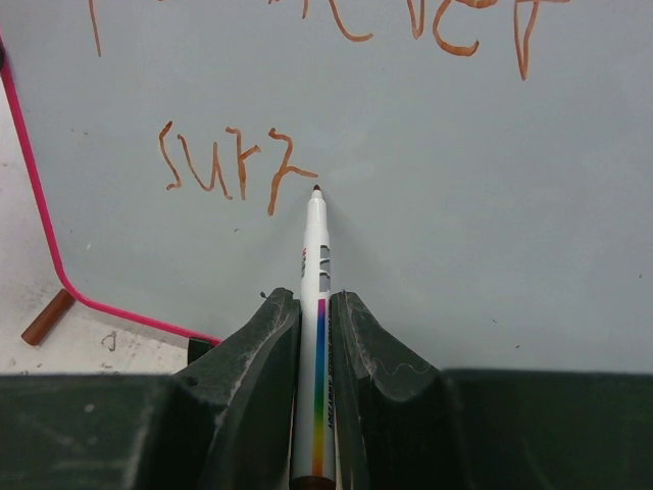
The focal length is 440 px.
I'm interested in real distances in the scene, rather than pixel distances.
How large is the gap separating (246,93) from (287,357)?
0.442 feet

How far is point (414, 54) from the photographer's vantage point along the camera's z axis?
0.167 m

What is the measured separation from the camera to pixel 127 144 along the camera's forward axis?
22.4cm

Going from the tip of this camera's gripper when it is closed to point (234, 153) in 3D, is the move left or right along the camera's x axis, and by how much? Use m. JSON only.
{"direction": "left", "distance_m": 0.040}

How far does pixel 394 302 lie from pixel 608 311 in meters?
0.095

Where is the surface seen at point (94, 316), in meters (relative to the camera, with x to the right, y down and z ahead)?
(-0.166, 0.051, 0.314)

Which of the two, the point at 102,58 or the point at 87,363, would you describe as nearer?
the point at 102,58

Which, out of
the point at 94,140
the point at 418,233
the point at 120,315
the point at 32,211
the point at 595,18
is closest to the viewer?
the point at 595,18

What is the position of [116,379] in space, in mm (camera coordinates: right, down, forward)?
(-15, 10, 32)

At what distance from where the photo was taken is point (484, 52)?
0.524ft

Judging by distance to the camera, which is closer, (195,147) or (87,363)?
(195,147)

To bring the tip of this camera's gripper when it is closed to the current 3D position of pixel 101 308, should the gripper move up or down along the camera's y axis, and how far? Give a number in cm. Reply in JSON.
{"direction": "down", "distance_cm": 2.4}

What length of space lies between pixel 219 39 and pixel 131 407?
0.608 feet

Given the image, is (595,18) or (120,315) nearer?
(595,18)

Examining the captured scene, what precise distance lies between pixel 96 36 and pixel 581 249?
0.234 m

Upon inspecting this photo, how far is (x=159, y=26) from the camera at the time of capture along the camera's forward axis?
0.189 m

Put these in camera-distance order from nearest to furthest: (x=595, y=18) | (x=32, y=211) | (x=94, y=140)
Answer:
(x=595, y=18)
(x=94, y=140)
(x=32, y=211)

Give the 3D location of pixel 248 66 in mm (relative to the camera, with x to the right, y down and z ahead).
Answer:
(-33, -76, 187)

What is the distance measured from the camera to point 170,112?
0.684ft

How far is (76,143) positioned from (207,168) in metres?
0.078

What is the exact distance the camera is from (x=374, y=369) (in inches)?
3.11

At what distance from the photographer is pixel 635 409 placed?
31 mm

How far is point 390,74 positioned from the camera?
17.2 centimetres

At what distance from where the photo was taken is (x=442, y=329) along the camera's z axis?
0.223m

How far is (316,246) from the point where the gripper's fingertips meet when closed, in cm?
2.1

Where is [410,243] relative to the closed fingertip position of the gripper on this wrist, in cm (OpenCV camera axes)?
(4.3, -1.9, 5.6)

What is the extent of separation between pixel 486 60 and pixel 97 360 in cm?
29.2
